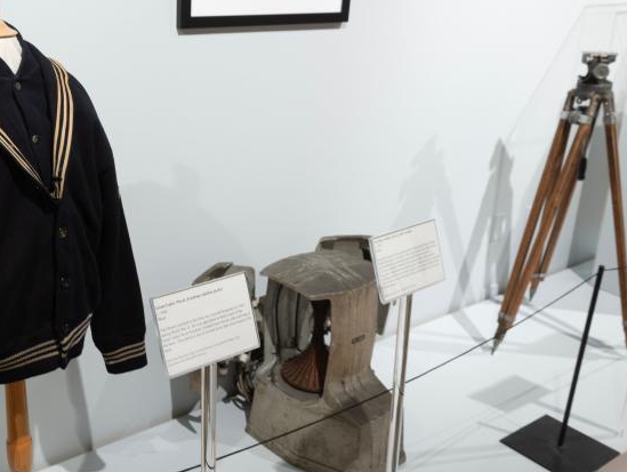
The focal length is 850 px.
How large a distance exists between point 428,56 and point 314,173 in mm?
619

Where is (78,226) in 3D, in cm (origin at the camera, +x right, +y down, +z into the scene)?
(-46, -2, 166)

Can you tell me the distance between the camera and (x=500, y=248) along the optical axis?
145 inches

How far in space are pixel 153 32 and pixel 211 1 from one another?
0.62 ft

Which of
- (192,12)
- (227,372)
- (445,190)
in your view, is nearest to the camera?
(192,12)

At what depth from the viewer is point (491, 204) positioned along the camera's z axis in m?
3.54

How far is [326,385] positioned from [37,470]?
87cm

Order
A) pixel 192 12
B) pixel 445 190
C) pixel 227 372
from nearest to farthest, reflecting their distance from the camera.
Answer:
pixel 192 12 → pixel 227 372 → pixel 445 190

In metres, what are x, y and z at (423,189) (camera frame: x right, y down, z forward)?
(0.41, -0.18, 3.20)

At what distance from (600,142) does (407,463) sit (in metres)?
2.01

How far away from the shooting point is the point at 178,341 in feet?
4.64

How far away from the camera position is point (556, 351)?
333cm

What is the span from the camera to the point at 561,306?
3.72m

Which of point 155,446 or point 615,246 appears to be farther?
point 615,246

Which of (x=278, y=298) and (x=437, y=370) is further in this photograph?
(x=437, y=370)

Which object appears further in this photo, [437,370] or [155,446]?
[437,370]

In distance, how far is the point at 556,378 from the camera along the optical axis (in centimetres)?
312

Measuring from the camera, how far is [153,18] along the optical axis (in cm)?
218

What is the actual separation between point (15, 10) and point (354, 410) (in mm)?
1342

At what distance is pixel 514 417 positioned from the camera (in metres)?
2.85

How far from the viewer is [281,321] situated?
2.50 metres

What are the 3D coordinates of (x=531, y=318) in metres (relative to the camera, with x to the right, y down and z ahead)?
(0.91, 0.35, 3.59)

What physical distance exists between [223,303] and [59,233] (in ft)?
1.22
